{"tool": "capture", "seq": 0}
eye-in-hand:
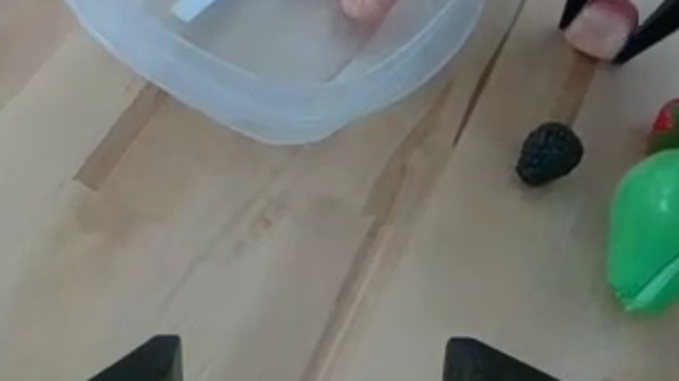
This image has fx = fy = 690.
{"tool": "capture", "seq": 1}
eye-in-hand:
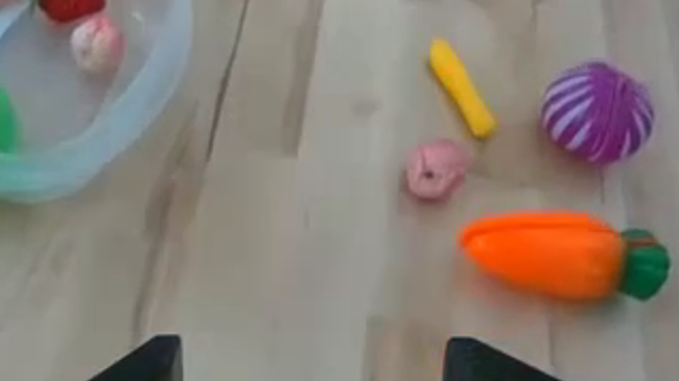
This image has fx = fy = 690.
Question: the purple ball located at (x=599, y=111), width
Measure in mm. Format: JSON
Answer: {"estimate_mm": 56}

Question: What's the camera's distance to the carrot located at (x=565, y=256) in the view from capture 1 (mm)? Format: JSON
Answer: {"estimate_mm": 305}

